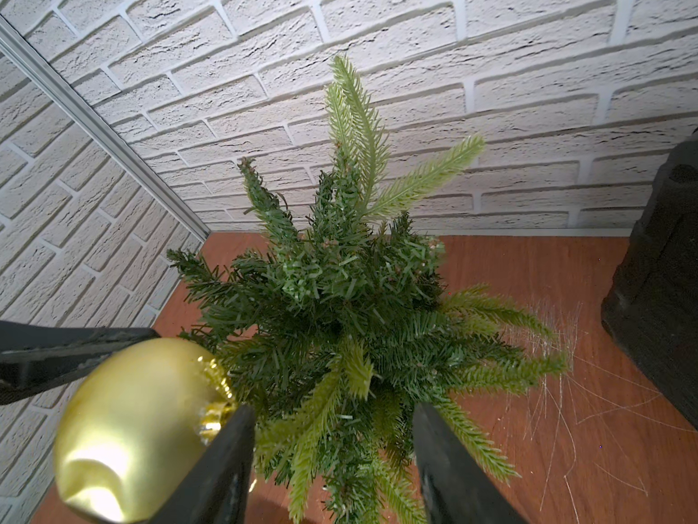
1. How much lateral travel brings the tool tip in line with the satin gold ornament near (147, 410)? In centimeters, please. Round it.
left: 6 cm
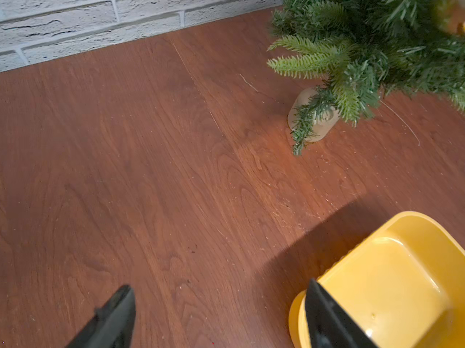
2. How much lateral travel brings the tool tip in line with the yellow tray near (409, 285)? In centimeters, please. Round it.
right: 26 cm
